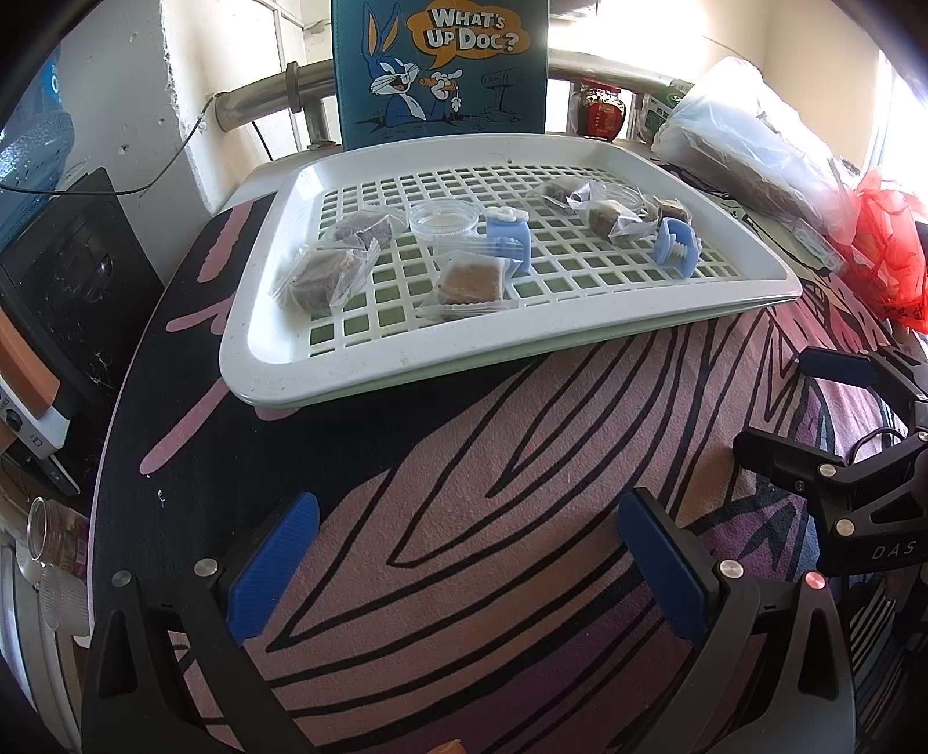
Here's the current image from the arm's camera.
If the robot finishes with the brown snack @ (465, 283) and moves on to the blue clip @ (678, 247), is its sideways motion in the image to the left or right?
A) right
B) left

A

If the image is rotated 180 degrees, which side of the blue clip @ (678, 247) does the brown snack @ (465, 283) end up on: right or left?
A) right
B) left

A

